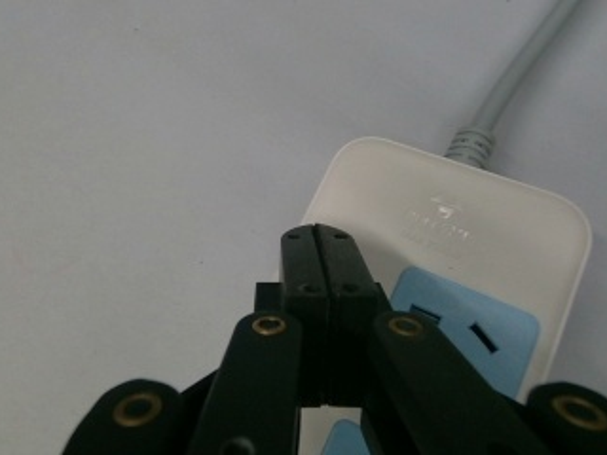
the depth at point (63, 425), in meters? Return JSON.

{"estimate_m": 0.138}

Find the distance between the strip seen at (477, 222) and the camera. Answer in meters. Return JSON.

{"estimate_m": 0.109}

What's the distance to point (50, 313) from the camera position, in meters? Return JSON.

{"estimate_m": 0.151}

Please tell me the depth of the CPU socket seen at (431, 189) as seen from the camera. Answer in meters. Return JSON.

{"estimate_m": null}

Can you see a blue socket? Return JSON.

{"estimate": true}

